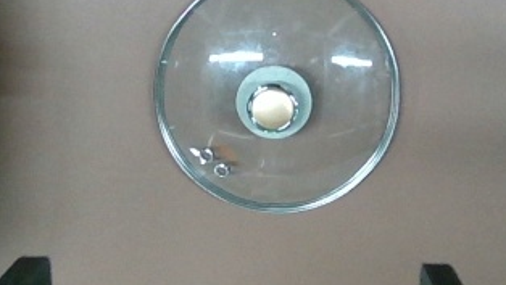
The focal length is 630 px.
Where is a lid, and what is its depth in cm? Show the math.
Pixel: (276, 71)
Edge pixels: (155, 91), (398, 91)
Size in the image = 398 - 155 = 243 px
Actual size ≈ 24.0 cm
Depth = focal length * actual size / size in the image = 630 * 24.0 / 243 = 62.2 cm
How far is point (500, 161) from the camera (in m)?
0.619
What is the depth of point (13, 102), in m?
0.629
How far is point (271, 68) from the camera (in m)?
0.593
